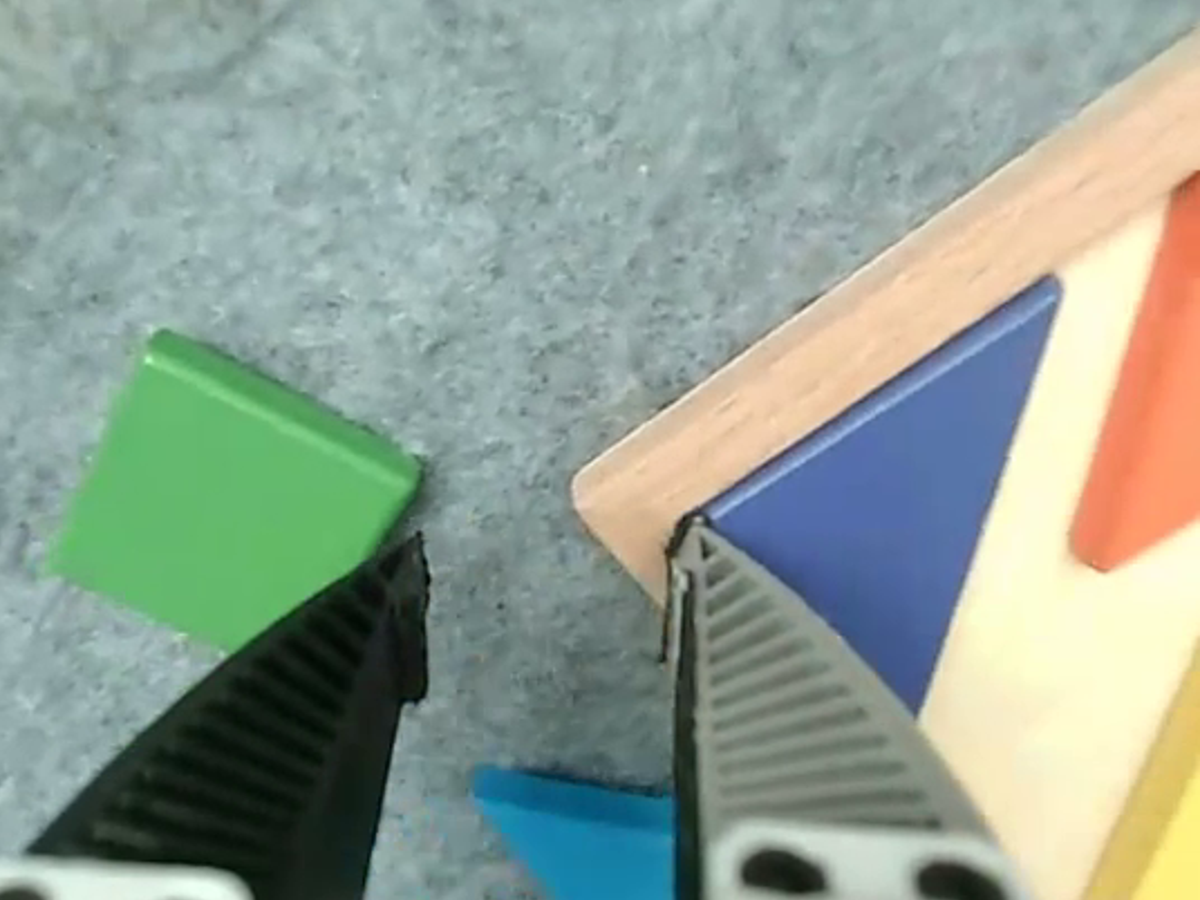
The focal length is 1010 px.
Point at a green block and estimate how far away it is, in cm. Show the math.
Position in the image: (231, 498)
Edges: (173, 625), (293, 392)
Size in the image = √((293 − 173)² + (625 − 392)²) = 262 px
Actual size ≈ 3.4 cm
Depth = focal length × actual size / size in the image = 1010 × 3.4 / 262 = 13.1 cm
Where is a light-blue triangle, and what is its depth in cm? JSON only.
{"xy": [596, 845], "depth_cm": 14.3}
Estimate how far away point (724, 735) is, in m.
0.09
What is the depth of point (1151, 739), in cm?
14.3
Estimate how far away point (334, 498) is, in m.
0.12
